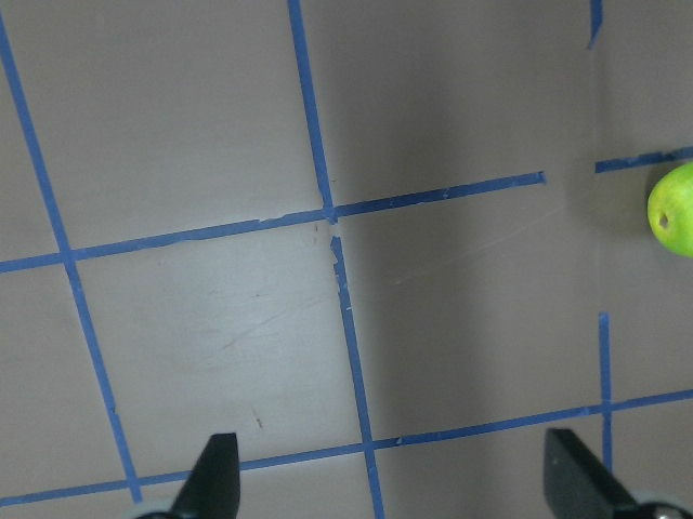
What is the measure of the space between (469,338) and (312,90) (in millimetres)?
269

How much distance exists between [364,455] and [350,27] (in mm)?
401

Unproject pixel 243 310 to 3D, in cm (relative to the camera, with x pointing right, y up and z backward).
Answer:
(-9.9, -4.6, -46.8)

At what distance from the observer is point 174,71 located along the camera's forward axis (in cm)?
41.5

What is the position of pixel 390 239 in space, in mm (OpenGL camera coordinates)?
(37, 20, -454)

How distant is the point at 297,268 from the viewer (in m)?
0.459

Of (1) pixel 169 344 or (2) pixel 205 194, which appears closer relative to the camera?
(2) pixel 205 194

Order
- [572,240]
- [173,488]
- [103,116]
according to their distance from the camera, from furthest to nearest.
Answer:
[173,488], [572,240], [103,116]

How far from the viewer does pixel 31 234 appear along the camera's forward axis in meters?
0.445

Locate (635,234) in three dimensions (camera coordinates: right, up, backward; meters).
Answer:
(0.261, 0.025, -0.459)

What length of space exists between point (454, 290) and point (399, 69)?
0.201m

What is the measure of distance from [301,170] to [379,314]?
15.1 cm

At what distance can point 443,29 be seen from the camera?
0.412 meters

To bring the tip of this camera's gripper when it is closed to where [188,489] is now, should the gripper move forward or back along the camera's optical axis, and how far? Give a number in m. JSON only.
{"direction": "back", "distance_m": 0.045}

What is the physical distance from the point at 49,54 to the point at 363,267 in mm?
316

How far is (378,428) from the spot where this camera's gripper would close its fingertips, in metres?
0.358

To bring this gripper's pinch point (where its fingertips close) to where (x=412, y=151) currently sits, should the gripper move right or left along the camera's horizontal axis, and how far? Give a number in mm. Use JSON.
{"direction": "right", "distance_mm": 42}

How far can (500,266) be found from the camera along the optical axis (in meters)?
0.463

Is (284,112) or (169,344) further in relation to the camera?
(169,344)

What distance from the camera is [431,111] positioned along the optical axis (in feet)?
1.403

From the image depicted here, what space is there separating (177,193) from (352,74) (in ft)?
0.598

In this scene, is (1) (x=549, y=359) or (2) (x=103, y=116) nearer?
(2) (x=103, y=116)

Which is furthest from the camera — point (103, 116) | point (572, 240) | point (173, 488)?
point (173, 488)

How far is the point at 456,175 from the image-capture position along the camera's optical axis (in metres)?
0.441

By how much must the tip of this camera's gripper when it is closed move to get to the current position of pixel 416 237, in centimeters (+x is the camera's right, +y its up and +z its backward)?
(4.8, 7.9, -29.4)

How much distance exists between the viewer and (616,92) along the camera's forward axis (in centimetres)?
42.7

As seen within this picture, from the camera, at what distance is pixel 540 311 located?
0.474 m
